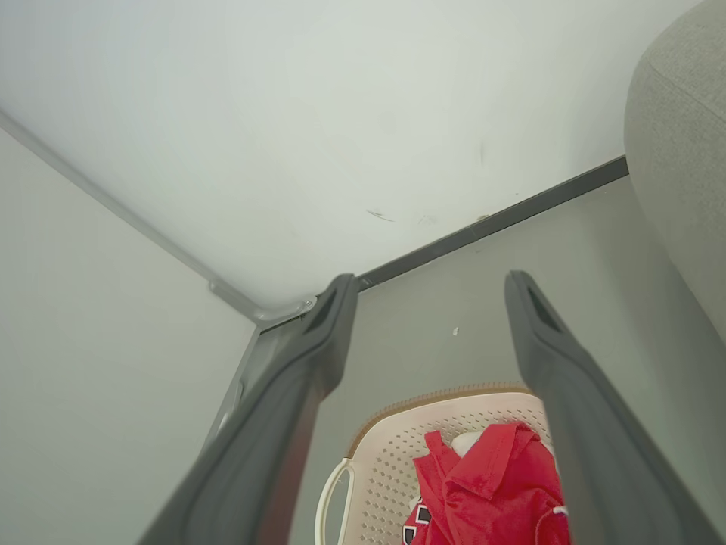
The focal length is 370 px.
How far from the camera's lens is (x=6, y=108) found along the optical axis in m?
0.756

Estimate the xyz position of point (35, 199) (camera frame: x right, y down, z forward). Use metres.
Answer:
(-0.617, -0.138, 0.761)

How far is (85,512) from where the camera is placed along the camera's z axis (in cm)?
64.5

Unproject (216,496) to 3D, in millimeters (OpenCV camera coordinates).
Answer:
(-22, 33, 58)

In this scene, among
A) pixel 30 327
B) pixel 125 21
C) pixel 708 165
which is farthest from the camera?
pixel 30 327

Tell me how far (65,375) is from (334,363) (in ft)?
2.656

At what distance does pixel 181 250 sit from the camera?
0.953m

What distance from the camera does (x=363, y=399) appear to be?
741 millimetres

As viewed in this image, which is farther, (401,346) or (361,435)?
(401,346)

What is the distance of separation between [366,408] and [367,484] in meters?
0.241

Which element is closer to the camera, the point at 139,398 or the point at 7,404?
the point at 7,404

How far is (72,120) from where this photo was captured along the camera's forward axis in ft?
2.485

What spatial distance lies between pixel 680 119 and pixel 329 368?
1.142 feet

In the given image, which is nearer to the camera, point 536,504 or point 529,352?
point 529,352

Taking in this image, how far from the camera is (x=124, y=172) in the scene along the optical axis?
826mm

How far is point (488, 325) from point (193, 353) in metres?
0.652

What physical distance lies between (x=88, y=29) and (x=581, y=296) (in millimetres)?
910

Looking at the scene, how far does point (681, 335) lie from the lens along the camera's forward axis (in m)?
0.436

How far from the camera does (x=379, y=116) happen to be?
0.663 m

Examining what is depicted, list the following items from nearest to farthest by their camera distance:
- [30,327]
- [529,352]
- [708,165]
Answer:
[529,352]
[708,165]
[30,327]

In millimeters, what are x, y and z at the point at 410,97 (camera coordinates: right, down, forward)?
(81, -299, 628)

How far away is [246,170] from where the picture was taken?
0.783 meters

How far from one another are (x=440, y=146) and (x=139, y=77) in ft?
1.766
